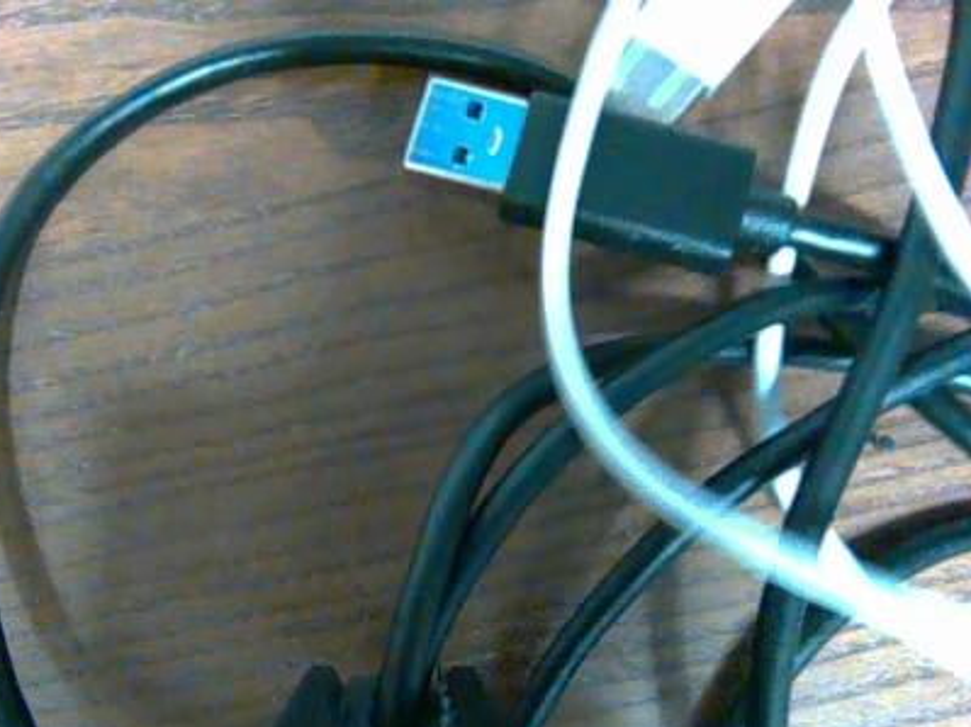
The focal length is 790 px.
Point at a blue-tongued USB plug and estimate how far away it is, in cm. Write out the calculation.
Pixel: (468, 130)
Edge pixels: (417, 121), (516, 147)
Size in pixels = √((516 − 417)² + (147 − 121)²) = 102 px
Actual size ≈ 1.4 cm
Distance from the camera = focal length × actual size ÷ size in pixels = 790 × 1.4 ÷ 102 = 10.8 cm
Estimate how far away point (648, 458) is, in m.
0.11
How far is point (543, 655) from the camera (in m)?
0.10
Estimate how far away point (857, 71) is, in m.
0.11
